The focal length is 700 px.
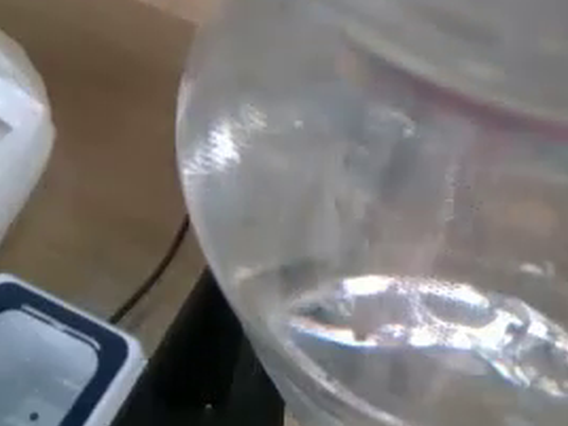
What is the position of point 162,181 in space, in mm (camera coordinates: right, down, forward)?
(-86, -23, 529)

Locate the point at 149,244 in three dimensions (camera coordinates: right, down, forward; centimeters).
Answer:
(-9.0, 2.2, 49.9)

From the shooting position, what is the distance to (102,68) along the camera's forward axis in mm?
588

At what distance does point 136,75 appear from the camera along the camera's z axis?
58.7 centimetres

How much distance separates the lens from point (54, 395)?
374 millimetres

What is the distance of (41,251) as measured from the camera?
49.2 centimetres

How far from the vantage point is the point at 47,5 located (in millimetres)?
626

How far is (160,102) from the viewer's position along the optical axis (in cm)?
57.2

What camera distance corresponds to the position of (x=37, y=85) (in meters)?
0.464

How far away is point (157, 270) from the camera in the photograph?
48.2 cm

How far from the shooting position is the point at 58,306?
39.7cm

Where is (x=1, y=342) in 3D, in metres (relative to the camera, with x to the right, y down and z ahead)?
(-0.145, 0.068, 0.389)
